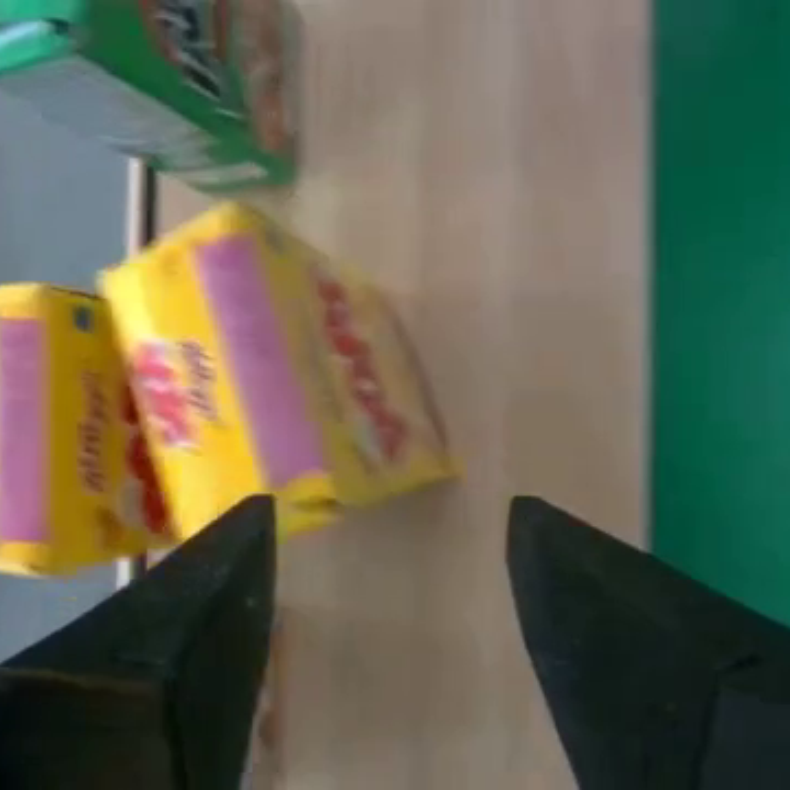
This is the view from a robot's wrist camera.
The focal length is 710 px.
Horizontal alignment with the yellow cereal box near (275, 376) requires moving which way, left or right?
left

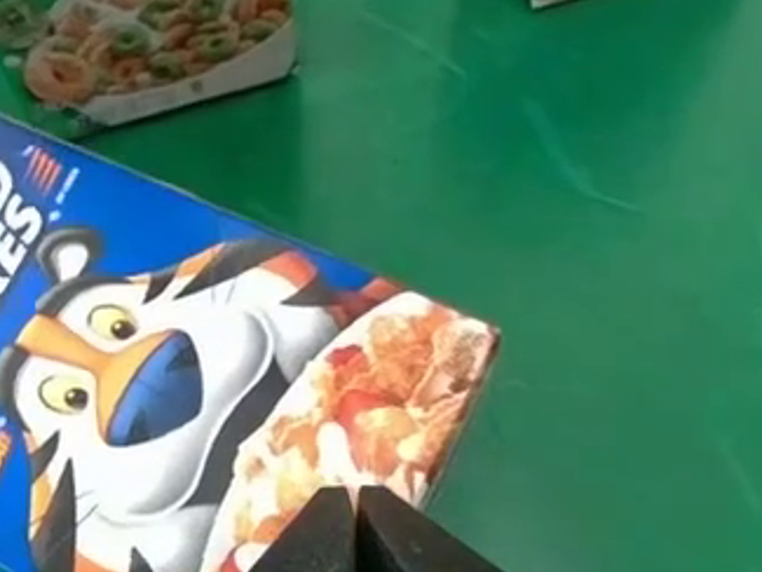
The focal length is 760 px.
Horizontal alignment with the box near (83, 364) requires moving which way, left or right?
left

